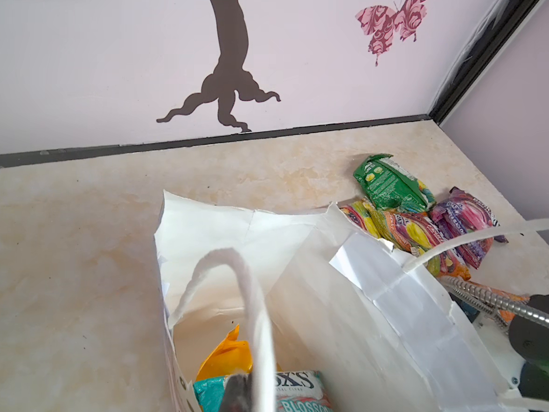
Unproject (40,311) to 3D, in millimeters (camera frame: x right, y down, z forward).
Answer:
(-283, 120, 345)

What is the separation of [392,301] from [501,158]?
29.66 inches

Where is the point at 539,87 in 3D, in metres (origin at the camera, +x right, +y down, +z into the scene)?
(0.551, -0.231, 0.730)

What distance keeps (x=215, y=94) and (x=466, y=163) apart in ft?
1.961

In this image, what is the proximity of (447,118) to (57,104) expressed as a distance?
35.79 inches

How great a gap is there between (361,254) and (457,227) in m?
0.447

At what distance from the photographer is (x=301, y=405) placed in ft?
0.847

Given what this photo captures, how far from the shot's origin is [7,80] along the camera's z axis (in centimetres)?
40.2

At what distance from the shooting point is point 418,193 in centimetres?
61.3

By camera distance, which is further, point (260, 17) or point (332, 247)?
point (260, 17)

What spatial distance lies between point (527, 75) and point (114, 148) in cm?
86.7

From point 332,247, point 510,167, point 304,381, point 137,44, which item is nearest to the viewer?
point 332,247

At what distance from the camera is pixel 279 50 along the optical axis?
0.578m

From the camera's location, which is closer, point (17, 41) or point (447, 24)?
point (17, 41)

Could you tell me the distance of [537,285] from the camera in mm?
612

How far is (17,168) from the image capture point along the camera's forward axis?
444 mm

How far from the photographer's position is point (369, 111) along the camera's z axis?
808 millimetres

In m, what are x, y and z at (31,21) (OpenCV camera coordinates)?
(-0.308, -0.219, 0.374)

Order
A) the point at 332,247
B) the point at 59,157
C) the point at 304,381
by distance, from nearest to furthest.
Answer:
the point at 332,247, the point at 304,381, the point at 59,157

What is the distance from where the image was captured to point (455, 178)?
736 mm

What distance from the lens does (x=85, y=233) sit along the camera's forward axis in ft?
1.369

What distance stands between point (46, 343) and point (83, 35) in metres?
0.377

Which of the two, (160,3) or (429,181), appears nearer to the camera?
(160,3)
